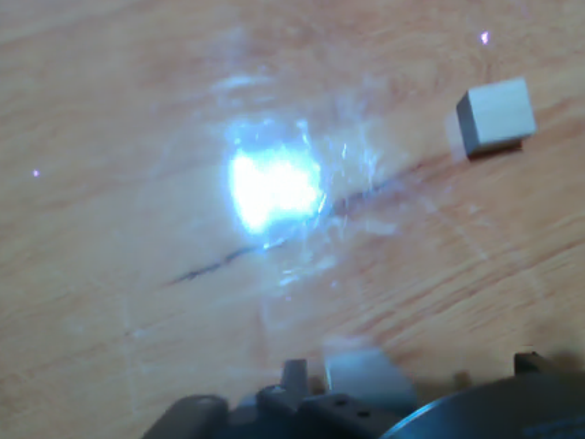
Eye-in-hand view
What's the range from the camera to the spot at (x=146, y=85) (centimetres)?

36.0 centimetres

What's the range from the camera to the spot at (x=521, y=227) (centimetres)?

34.7 centimetres

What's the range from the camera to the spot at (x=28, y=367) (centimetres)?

34.9 centimetres

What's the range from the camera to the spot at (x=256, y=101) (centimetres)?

35.8 centimetres

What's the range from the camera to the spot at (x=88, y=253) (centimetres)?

35.3 centimetres

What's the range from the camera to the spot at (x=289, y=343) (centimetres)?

34.6 centimetres

